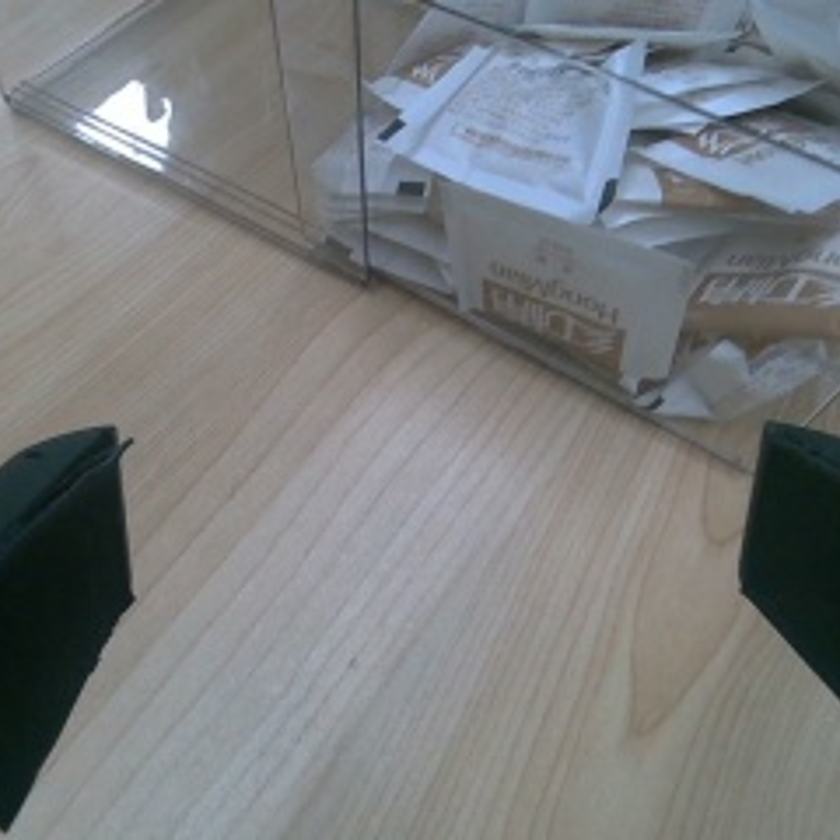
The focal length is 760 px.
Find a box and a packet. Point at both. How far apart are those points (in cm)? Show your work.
Box: at (684, 187), depth ≈ 18.9 cm
Packet: at (572, 288), depth ≈ 20.1 cm
Offset in the image plane ≈ 3.4 cm
Depth offset = 20.1 - 18.9 = 1.2 cm
Distance = sqrt(offset in the image plane^2 + depth offset^2) = sqrt(3.4^2 + 1.2^2) = 3.6 cm
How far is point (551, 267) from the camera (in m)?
0.199
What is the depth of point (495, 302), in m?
0.223
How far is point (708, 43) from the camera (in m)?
0.217
